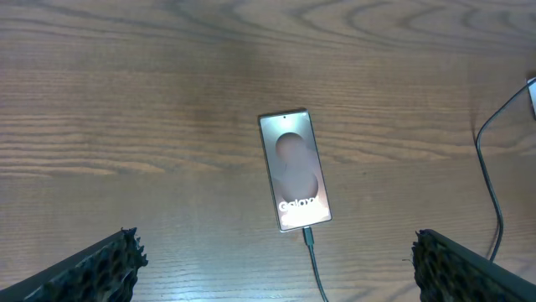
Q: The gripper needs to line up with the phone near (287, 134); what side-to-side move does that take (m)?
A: right 0.025 metres
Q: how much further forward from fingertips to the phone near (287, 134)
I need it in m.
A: 0.291 metres
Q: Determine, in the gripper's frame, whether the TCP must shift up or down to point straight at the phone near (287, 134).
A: down
